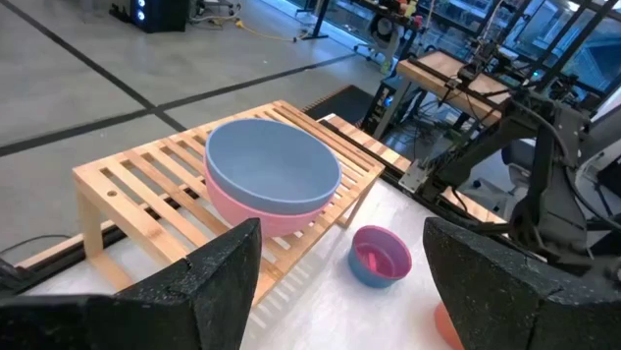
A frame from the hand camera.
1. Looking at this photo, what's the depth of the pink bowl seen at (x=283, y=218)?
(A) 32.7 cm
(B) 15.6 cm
(A)
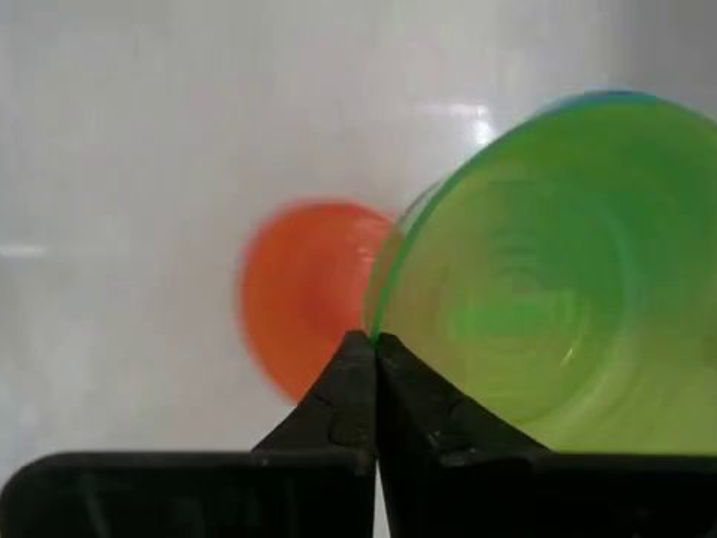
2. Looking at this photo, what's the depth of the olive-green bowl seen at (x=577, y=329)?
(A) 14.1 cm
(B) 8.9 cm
(A)
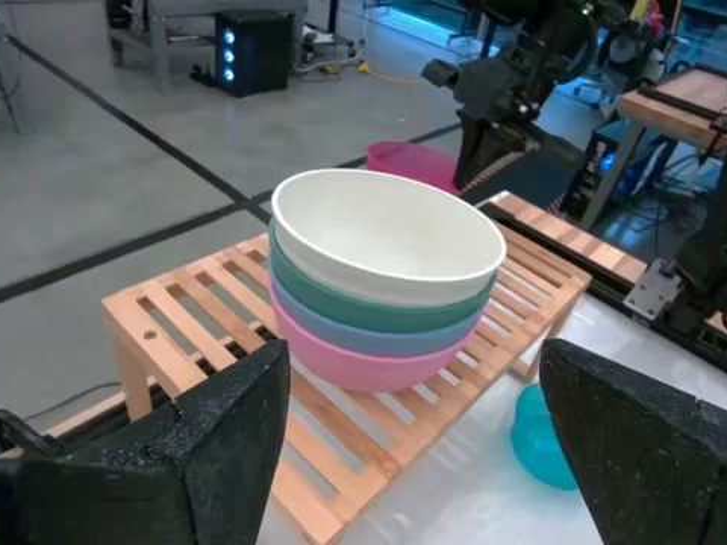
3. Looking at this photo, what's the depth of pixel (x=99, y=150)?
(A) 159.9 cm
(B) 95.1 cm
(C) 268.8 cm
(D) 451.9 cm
(C)
